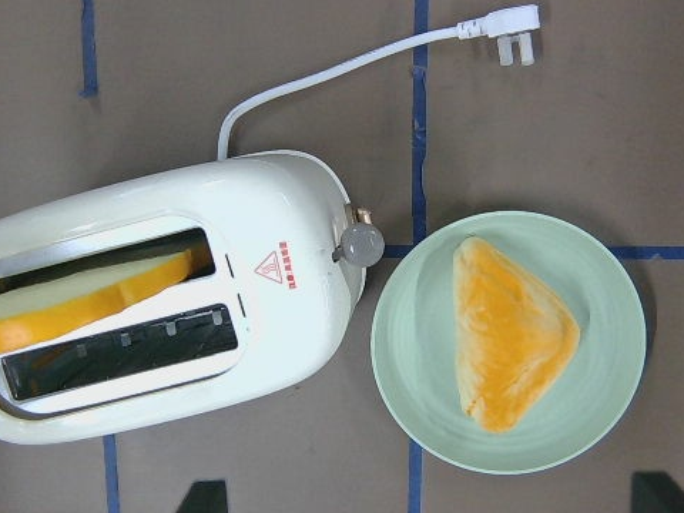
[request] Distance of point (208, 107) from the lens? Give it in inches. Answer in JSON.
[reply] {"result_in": 19.4}
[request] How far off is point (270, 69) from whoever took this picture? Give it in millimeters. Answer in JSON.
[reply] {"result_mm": 484}
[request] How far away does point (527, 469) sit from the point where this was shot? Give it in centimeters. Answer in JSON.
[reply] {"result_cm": 48.9}
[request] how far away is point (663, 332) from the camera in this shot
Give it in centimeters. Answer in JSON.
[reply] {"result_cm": 48.7}
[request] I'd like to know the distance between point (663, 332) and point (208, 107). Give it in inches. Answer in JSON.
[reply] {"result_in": 14.9}
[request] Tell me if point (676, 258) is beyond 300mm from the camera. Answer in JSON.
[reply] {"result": true}
